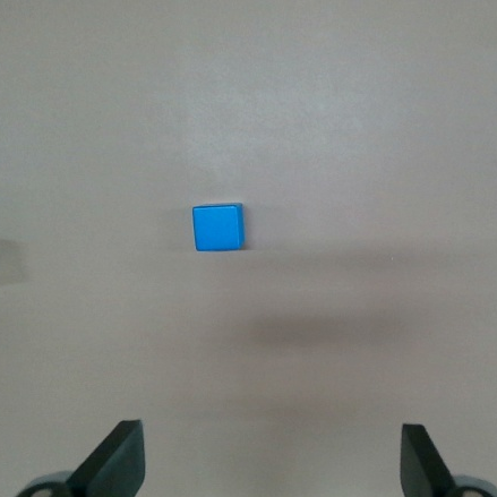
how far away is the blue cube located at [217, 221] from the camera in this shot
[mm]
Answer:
Approximately 485 millimetres.
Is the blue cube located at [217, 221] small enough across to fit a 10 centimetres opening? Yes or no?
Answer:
Yes.
